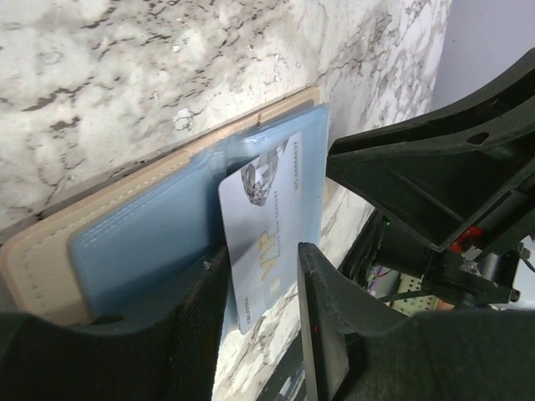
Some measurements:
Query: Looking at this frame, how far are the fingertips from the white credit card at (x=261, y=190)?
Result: 25 millimetres
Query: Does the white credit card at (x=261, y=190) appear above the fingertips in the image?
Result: yes
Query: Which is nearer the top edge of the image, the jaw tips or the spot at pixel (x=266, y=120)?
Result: the spot at pixel (x=266, y=120)
